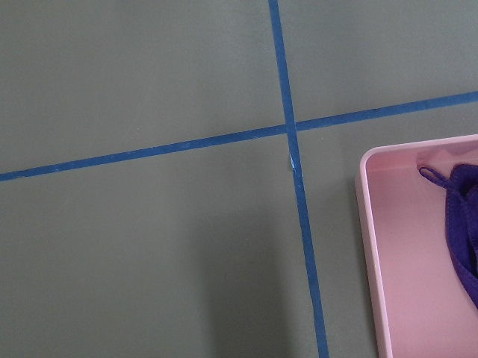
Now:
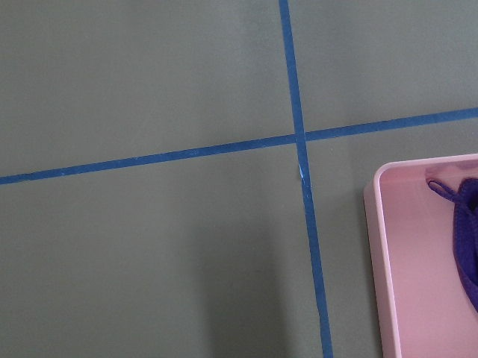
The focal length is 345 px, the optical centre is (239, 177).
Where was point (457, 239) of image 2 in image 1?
[449, 226]
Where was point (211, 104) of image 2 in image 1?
[202, 96]
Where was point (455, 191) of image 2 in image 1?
[447, 177]
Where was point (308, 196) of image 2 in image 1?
[300, 186]
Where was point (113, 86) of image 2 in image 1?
[104, 82]
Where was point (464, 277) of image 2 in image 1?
[456, 263]
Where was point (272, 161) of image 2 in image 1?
[263, 152]
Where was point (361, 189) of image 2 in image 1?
[352, 178]
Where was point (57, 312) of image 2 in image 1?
[54, 306]
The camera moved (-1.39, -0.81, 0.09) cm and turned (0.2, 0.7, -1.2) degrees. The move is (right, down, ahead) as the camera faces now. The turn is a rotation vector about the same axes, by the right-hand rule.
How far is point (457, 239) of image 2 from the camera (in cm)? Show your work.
Same point in image 1: (449, 226)
Lens distortion: small
With the camera's turn undone = (449, 226) rotated by (-0.2, -0.7, 1.2) degrees = (442, 231)
Parallax in x = 442 − 457 = -15 px
Pixels from centre = 442 − 239 = 203 px
Depth = (focal length × move right − pixels from centre × move ahead) ÷ parallax = (345 × (-1.39) − 203 × 0.09) ÷ (-15) = (-479.55 − 18.27) ÷ (-15) = -497.82 ÷ (-15) = 33.2 cm
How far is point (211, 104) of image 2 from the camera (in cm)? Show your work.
Same point in image 1: (202, 96)
Lens distortion: small
With the camera's turn undone = (202, 96) rotated by (-0.2, -0.7, 1.2) degrees = (199, 96)
Parallax in x = 199 − 211 = -12 px
Pixels from centre = 199 − 239 = -40 px
Depth = (focal length × move right − pixels from centre × move ahead) ÷ parallax = (345 × (-1.39) − (-40) × 0.09) ÷ (-12) = (-479.55 − (-3.6)) ÷ (-12) = -475.95 ÷ (-12) = 39.7 cm
